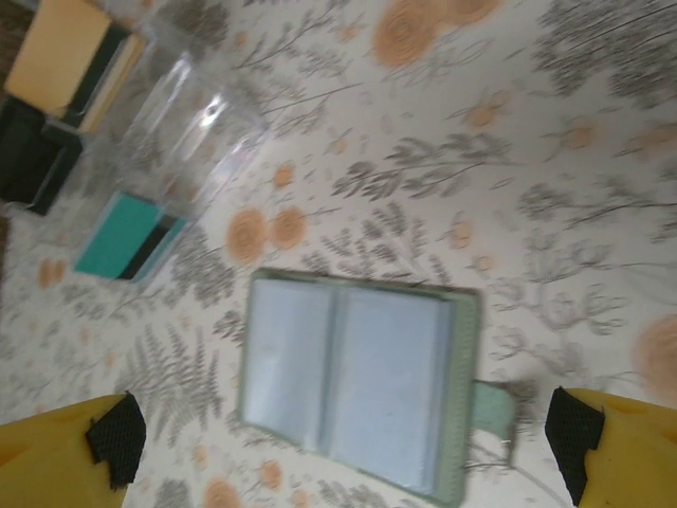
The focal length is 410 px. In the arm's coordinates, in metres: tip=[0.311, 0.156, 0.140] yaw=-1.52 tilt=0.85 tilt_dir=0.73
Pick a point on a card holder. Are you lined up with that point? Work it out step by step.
Card holder: at (353, 376)
Going straight down, the gripper lands at: (500, 366)
Offset right in the picture ≈ -0.079 m
Offset up in the picture ≈ -0.007 m
Picture right, in the arm's axes = (cos(yaw), sin(yaw)) = (cos(-1.52), sin(-1.52)) = (0.051, -0.999)
Picture up, in the arm's axes = (-sin(yaw), cos(yaw)) = (0.999, 0.051)
Move = offset right × picture right + offset up × picture up = -0.079 × (0.051, -0.999) + (-0.007) × (0.999, 0.051) = (-0.011, 0.079) m
Target = tip + move = (0.311, 0.156) + (-0.011, 0.079) = (0.300, 0.235) m
Distance to move = √((-0.011)² + 0.079²) = 0.080 m
Lined up (within 0.02 m)? 0.080 ≥ 0.02, so no
